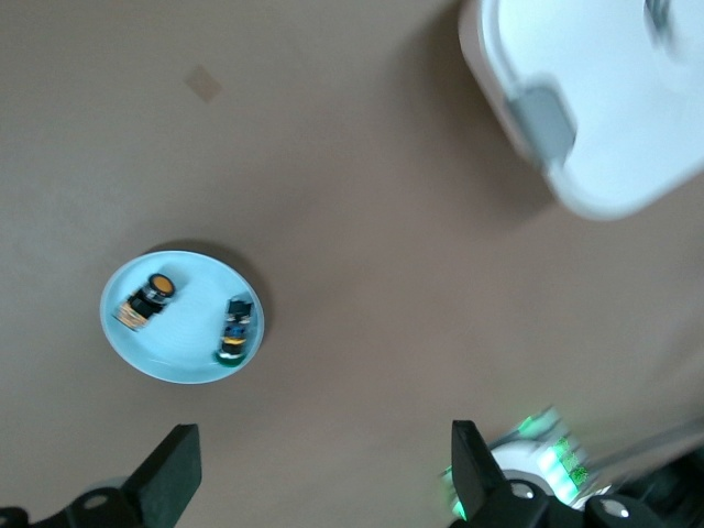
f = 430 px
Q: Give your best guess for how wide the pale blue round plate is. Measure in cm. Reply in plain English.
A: Something like 19.1 cm.
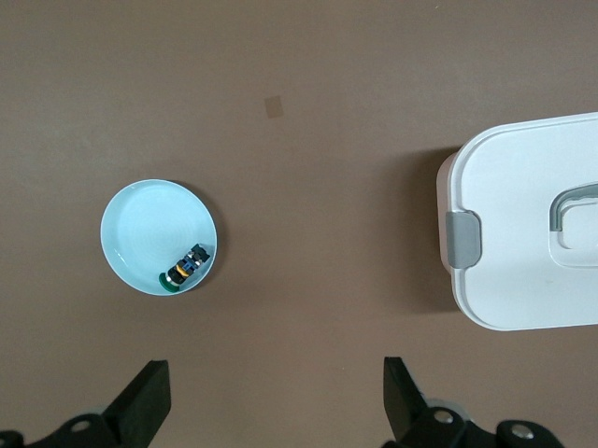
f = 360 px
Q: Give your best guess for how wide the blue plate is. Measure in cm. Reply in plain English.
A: Something like 18.3 cm.
